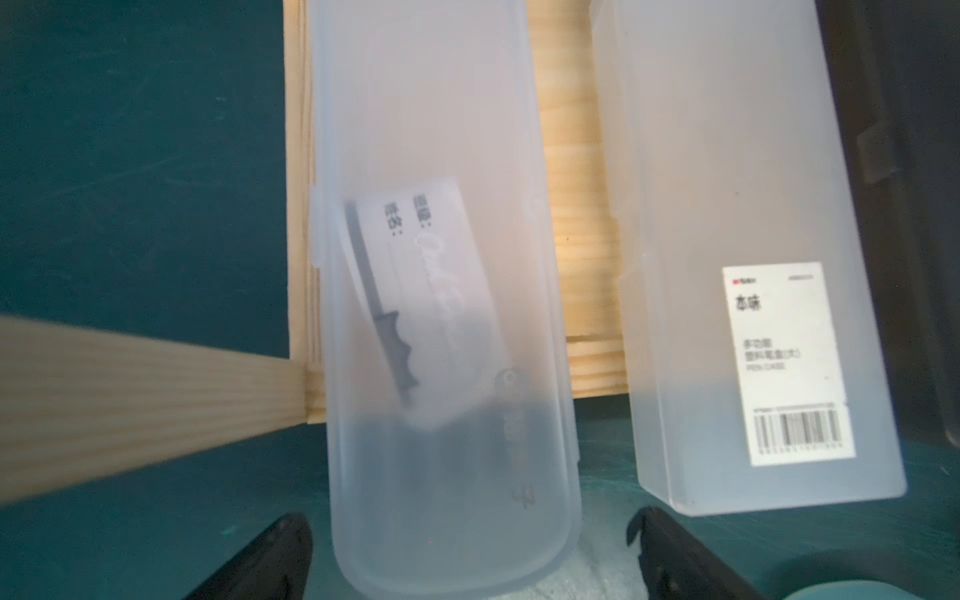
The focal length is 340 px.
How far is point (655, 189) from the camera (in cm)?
11.1
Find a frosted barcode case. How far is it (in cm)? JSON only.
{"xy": [761, 396], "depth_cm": 9.7}
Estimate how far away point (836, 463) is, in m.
0.10
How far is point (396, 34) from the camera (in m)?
0.12
